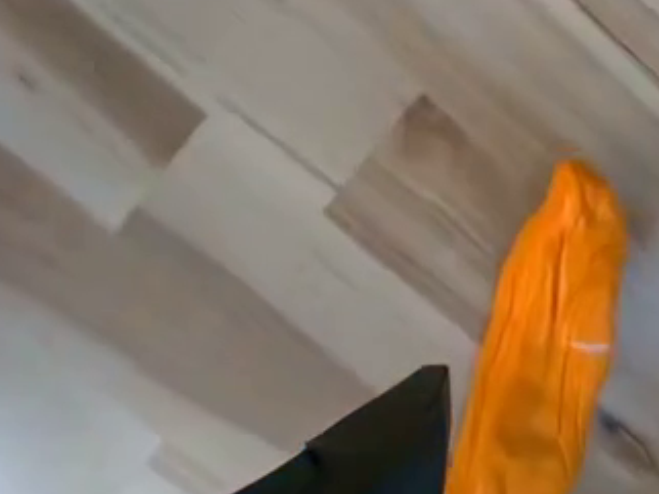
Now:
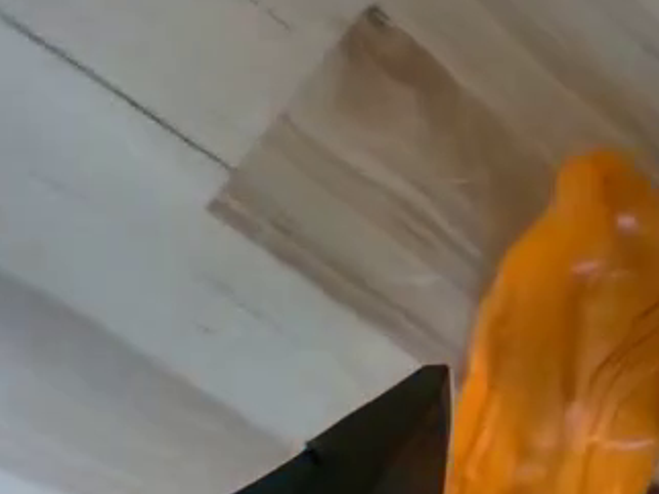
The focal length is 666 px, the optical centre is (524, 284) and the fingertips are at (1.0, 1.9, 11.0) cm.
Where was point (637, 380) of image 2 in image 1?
[596, 295]
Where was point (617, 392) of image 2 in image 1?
[584, 305]
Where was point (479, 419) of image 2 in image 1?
[499, 339]
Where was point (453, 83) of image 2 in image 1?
[467, 138]
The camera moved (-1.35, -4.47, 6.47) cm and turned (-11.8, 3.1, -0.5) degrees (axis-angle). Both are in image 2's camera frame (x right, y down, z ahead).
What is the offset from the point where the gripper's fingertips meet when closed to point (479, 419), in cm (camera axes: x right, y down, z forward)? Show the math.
Same point in image 1: (499, 339)
Lens distortion: small
Corrected for the turn = (499, 339) rotated by (11.8, -3.1, 0.5) degrees = (463, 201)
Disparity in y = 201 - 419 = -218 px
Pixels from centre = 201 - 284 = -83 px
Depth = (focal length * move down - pixels from centre * move ahead) / disparity = (666 * (-4.47) - (-83) * 6.47) / (-218) = (-2977.02 - (-537.01)) / (-218) = -2440.01 / (-218) = 11.2 cm
Right of the camera = (x - centre x) * depth / focal length = (479 - 524) * 11.2 / 666 = -0.8 cm
Down from the camera = (y - centre y) * depth / focal length = (419 - 284) * 11.2 / 666 = 2.3 cm
Offset = (right, down, depth) - fingertips = (-0.8, 2.3, 11.2) - (1.0, 1.9, 11.0) = (-1.8, 0.4, 0.2) cm
Is that point where the fingertips would close? yes
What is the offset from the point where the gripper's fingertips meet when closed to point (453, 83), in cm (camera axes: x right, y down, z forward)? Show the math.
Same point in image 1: (467, 138)
Lens distortion: small
Corrected for the turn = (467, 138) rotated by (11.8, -3.1, 0.5) degrees = (427, -17)
Disparity in y = -17 - 83 = -100 px
Pixels from centre = -17 - 284 = -301 px
Depth = (focal length * move down - pixels from centre * move ahead) / disparity = (666 * (-4.47) - (-301) * 6.47) / (-100) = (-2977.02 - (-1947.47)) / (-100) = -1029.55 / (-100) = 10.3 cm
Right of the camera = (x - centre x) * depth / focal length = (453 - 524) * 10.3 / 666 = -1.1 cm
Down from the camera = (y - centre y) * depth / focal length = (83 - 284) * 10.3 / 666 = -3.1 cm
Offset = (right, down, depth) - fingertips = (-1.1, -3.1, 10.3) - (1.0, 1.9, 11.0) = (-2.1, -5.0, -0.7) cm
Is that point where the fingertips would close? no
